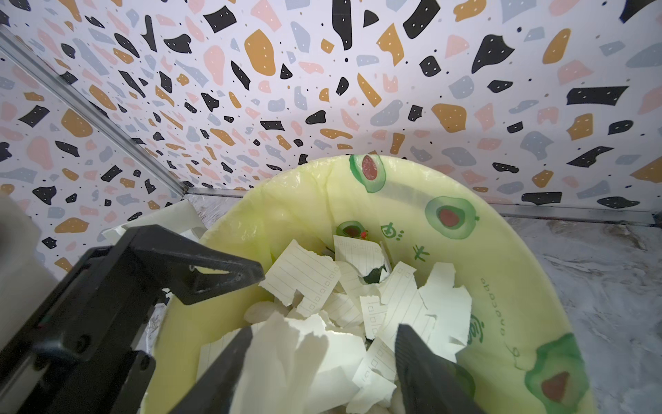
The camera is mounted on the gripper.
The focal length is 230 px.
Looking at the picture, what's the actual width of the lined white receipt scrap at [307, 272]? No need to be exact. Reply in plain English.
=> Measured across, the lined white receipt scrap at [307, 272] comes to 7 cm.
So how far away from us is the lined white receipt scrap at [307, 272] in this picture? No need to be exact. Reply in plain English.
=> The estimated depth of the lined white receipt scrap at [307, 272] from the camera is 26 cm.
